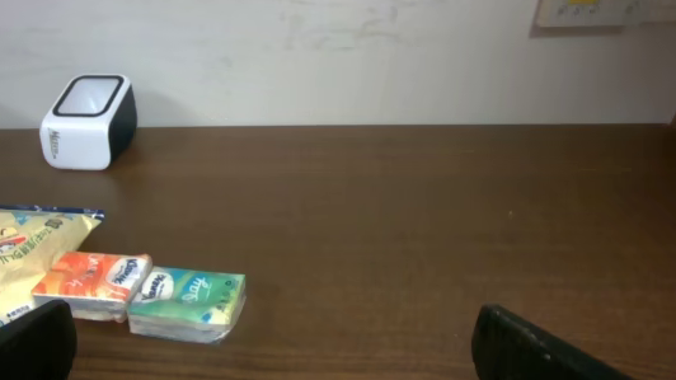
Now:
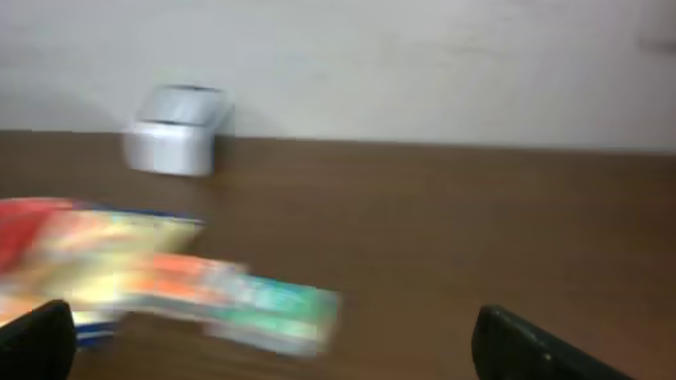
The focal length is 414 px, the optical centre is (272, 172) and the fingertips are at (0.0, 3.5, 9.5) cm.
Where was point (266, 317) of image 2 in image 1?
[176, 308]
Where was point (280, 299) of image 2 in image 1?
[188, 287]
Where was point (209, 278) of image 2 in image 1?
[116, 273]
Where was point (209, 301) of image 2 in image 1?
[118, 297]
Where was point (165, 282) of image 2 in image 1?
[73, 282]
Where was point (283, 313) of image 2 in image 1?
[193, 301]
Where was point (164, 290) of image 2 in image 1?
[71, 290]
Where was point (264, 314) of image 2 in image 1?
[174, 304]
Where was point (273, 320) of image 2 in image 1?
[183, 310]
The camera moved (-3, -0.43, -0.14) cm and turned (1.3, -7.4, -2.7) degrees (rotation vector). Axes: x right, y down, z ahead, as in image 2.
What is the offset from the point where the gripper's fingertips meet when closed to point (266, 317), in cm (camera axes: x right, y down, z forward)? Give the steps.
In image 1: (176, 308)
Lens distortion: small
With the camera's turn undone = (176, 308) rotated by (-1.3, 7.4, 2.7) degrees = (224, 312)
Disparity in x = 224 - 266 = -42 px
Pixels from centre = 224 - 272 = -48 px
Depth = (focal length * move right - pixels from centre * move ahead) / disparity = (414 * (-3) - (-48) * (-0.14)) / (-42) = (-1242 - 6.72) / (-42) = -1248.72 / (-42) = 29.7 cm
Right of the camera = (x - centre x) * depth / focal length = (266 - 272) * 29.7 / 414 = -0.4 cm
Down from the camera = (y - centre y) * depth / focal length = (317 - 172) * 29.7 / 414 = 10.4 cm
From the fingertips = (right, down, depth) - fingertips = (-0.4, 10.4, 29.7) - (0.0, 3.5, 9.5) = (-0.4, 6.9, 20.2) cm
Would closing now pinch that exact spot? no
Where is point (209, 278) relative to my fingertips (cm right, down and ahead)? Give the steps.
In image 1: (116, 273)
Lens distortion: small
With the camera's turn undone = (116, 273) rotated by (-1.3, 7.4, 2.7) degrees = (169, 273)
Disparity in x = 169 - 209 = -40 px
Pixels from centre = 169 - 272 = -103 px
Depth = (focal length * move right - pixels from centre * move ahead) / disparity = (414 * (-3) - (-103) * (-0.14)) / (-40) = (-1242 - 14.42) / (-40) = -1256.42 / (-40) = 31.4 cm
Right of the camera = (x - centre x) * depth / focal length = (209 - 272) * 31.4 / 414 = -4.8 cm
Down from the camera = (y - centre y) * depth / focal length = (278 - 172) * 31.4 / 414 = 8.0 cm
From the fingertips = (right, down, depth) - fingertips = (-4.8, 8.0, 31.4) - (0.0, 3.5, 9.5) = (-4.8, 4.5, 21.9) cm
Would closing now pinch that exact spot? no
